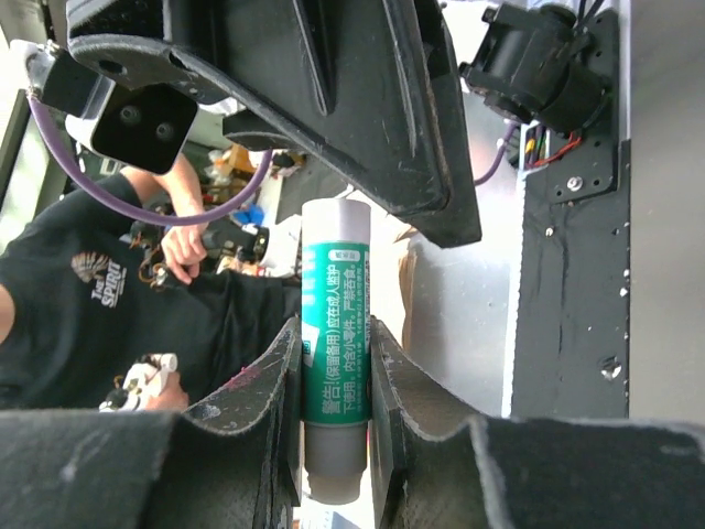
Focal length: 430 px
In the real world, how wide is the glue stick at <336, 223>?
0.7 inches
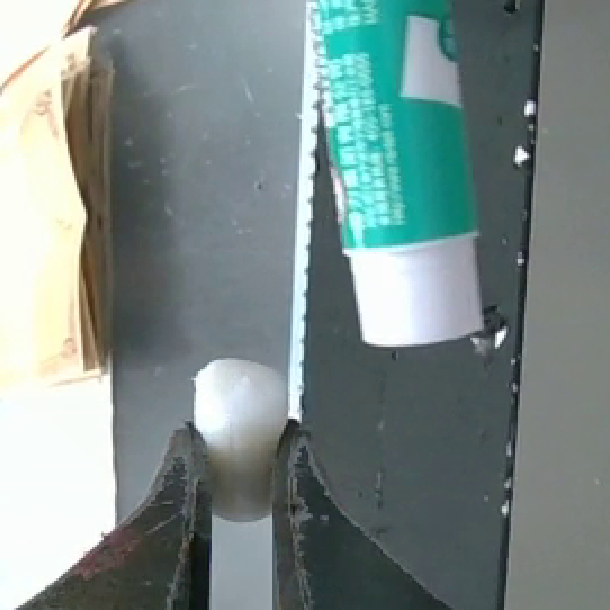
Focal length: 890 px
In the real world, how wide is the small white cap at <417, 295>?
0.7 inches
